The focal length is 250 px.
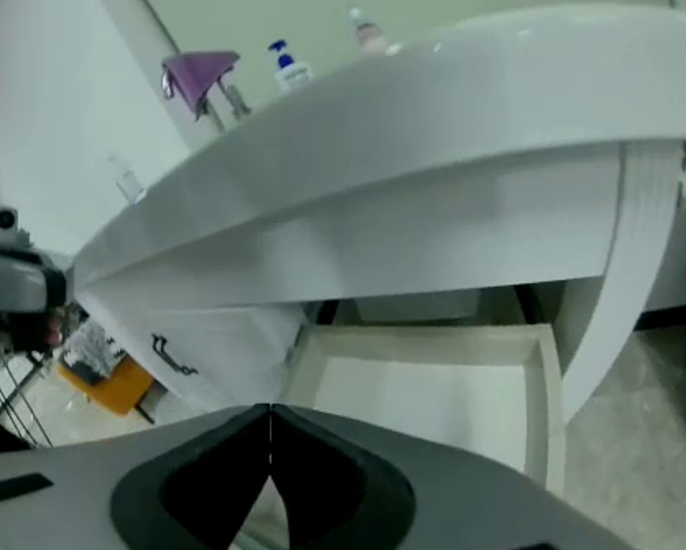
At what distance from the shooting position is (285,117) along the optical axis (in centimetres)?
8.9

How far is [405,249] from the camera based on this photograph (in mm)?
158

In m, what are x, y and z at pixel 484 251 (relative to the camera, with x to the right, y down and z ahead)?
(0.086, -0.014, 0.148)

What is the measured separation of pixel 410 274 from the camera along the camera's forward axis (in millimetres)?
171

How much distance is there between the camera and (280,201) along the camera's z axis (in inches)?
4.41

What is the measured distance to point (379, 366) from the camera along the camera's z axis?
30.4cm

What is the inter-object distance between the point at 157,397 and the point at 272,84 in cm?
142.0

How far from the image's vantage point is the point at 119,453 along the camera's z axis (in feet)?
0.143

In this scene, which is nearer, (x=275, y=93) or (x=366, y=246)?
(x=366, y=246)

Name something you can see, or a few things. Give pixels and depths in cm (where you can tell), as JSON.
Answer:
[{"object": "sink", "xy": [494, 106]}, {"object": "drawer", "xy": [418, 396], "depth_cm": 26.6}]

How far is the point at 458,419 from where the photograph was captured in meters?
0.235

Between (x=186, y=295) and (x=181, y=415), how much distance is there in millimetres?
966

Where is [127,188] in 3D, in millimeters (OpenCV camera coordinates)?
(-582, -255, 505)

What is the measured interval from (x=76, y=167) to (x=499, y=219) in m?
0.927

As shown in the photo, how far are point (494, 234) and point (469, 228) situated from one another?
0.051 ft

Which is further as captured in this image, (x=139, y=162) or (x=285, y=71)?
(x=139, y=162)

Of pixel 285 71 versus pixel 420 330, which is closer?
pixel 420 330

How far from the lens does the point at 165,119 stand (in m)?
0.545
